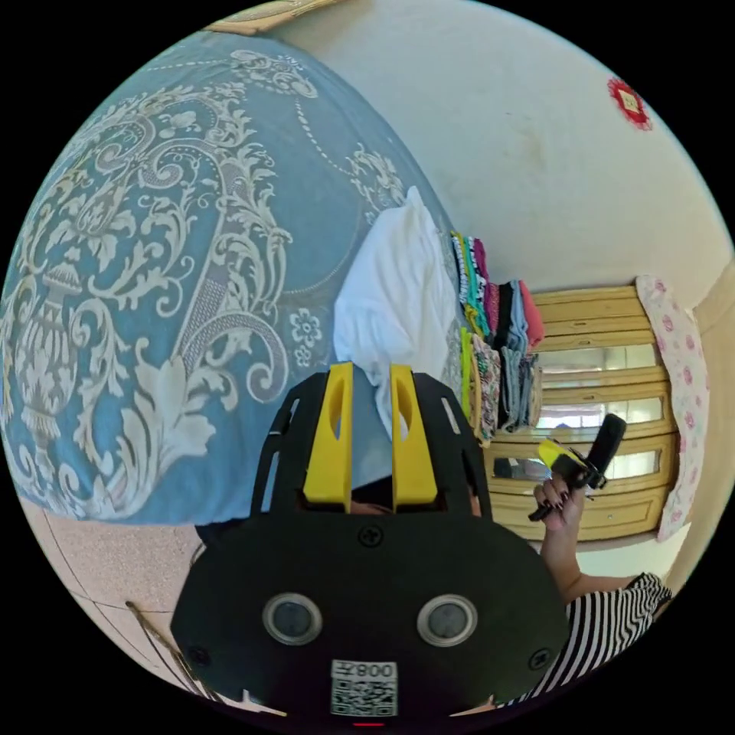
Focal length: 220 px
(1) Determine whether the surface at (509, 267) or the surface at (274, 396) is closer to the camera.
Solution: The surface at (274, 396).
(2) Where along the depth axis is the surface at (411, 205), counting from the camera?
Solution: About 45.7 cm.
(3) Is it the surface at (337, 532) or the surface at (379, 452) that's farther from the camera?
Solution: The surface at (379, 452).
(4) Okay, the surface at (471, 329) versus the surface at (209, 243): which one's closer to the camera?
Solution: The surface at (209, 243).
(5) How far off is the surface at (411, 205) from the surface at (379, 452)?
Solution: About 58.4 cm.
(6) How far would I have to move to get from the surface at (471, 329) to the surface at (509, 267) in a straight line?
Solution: About 76.1 cm.
